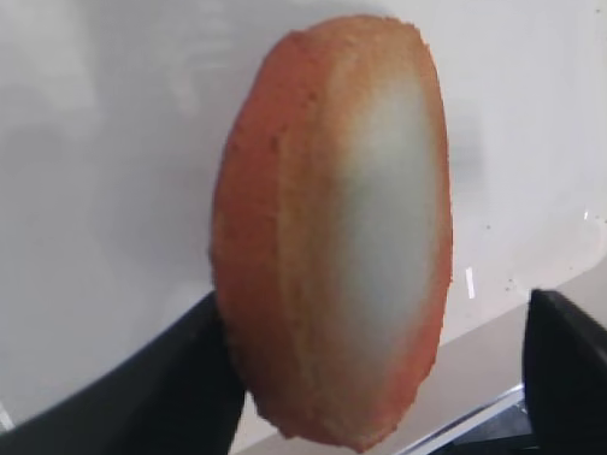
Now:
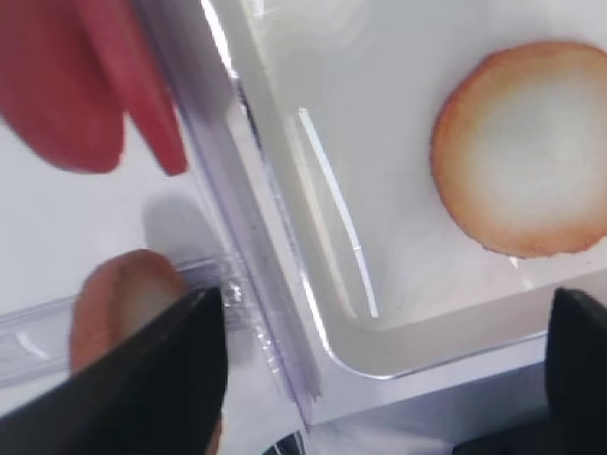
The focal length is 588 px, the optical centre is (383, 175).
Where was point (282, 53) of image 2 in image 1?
out of view
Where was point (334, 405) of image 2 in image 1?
out of view
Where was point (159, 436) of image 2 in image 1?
on the gripper
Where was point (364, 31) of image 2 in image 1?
out of view
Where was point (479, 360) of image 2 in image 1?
out of view
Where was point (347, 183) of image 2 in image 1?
out of view
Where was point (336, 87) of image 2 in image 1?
out of view
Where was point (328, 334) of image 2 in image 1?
out of view
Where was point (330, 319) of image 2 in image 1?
out of view
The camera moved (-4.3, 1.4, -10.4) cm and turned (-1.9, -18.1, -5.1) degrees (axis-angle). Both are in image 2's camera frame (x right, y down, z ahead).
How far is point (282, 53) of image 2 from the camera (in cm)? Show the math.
Same point in image 1: out of view, so can't triangulate
Depth ≈ 24.1 cm
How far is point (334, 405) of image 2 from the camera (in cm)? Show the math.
Same point in image 1: out of view, so can't triangulate
Depth ≈ 30.7 cm
